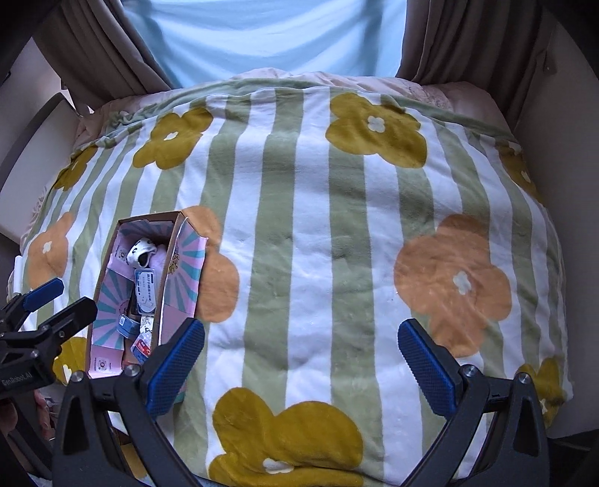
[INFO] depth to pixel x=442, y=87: 53.2 centimeters
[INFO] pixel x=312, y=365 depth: 33.7 centimeters
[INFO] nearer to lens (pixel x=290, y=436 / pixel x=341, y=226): pixel x=290, y=436
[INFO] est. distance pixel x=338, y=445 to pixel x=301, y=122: 65.4 centimeters
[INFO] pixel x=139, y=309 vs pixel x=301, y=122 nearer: pixel x=139, y=309
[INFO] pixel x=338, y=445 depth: 23.4 centimeters
